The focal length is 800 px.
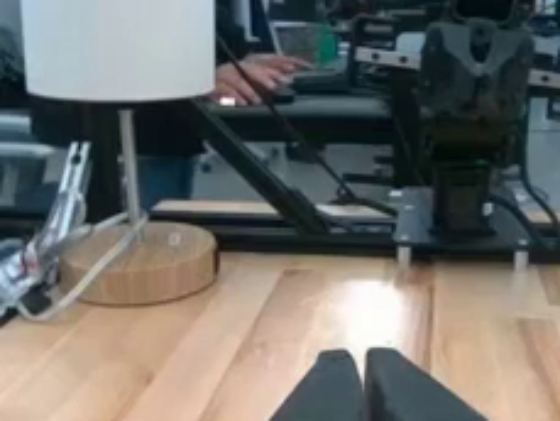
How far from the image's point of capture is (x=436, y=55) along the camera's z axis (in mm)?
557

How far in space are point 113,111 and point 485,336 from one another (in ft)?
1.247

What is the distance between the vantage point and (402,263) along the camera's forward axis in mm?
742

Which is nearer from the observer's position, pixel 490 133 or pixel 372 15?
pixel 372 15

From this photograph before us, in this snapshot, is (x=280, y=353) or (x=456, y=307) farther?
(x=456, y=307)

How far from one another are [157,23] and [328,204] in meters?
0.390

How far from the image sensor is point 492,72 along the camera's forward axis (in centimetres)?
52.6

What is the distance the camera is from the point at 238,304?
2.158ft

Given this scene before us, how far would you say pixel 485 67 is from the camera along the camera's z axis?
525 mm

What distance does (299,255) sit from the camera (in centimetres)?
78.0

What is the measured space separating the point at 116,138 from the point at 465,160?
32.5 cm

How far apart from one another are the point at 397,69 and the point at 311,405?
0.526 metres

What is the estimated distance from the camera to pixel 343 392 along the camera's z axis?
0.287 feet

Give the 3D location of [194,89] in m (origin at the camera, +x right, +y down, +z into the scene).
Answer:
(-0.069, -0.098, 0.655)

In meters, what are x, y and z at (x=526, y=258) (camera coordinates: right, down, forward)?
(0.232, 0.045, 0.740)

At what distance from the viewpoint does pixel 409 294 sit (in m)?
0.673

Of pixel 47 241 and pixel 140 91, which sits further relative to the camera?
pixel 47 241

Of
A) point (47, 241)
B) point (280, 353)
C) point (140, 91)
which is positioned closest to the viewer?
point (280, 353)

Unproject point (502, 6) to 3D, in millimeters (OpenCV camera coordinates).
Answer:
(161, -147, 578)

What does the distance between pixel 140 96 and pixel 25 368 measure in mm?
221

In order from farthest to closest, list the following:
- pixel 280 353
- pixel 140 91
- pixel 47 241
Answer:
pixel 47 241 > pixel 140 91 > pixel 280 353

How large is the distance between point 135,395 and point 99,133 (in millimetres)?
299

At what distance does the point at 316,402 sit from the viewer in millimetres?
85
